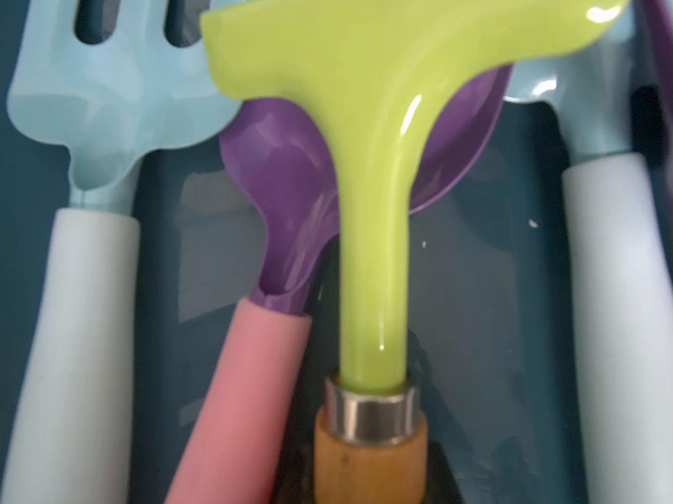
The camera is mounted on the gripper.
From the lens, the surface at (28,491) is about 8.9 centimetres away.
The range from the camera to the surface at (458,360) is 9.7 centimetres.
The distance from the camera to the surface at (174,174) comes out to 10.9 centimetres.
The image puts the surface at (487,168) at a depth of 9.8 centimetres.
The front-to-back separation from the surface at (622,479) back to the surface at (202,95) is 2.5 centimetres.
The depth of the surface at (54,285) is 9.4 centimetres.
